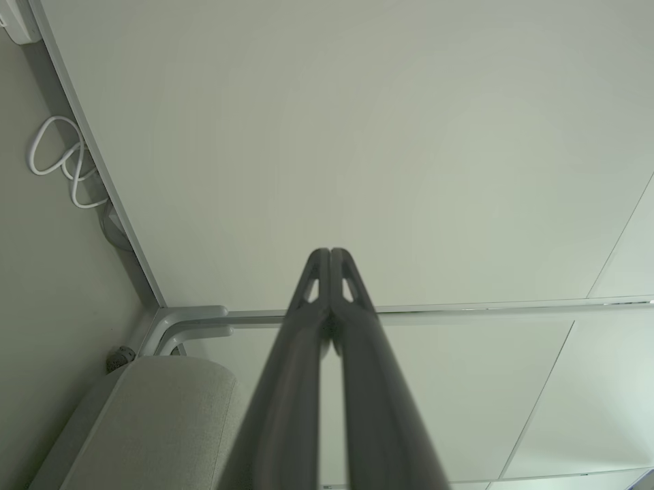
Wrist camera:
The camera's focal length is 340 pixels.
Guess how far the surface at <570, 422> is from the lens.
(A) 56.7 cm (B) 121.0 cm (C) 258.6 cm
(B) 121.0 cm
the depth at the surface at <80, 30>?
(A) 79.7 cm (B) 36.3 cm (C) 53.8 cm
(C) 53.8 cm
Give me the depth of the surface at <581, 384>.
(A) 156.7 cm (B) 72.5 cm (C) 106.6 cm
(C) 106.6 cm
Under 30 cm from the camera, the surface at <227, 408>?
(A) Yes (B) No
(B) No
